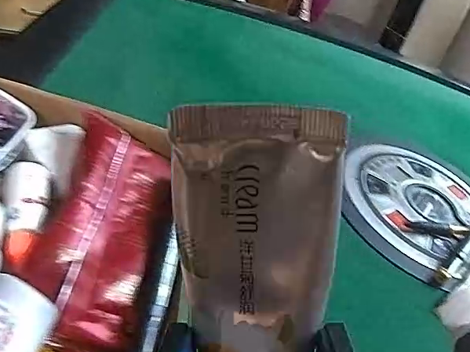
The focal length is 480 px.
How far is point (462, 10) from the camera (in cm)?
192.4
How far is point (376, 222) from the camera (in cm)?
41.5
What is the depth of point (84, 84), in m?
0.440
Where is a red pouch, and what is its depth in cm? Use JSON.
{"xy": [103, 249], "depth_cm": 25.2}
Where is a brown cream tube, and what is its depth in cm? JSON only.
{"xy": [260, 249], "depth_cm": 10.2}
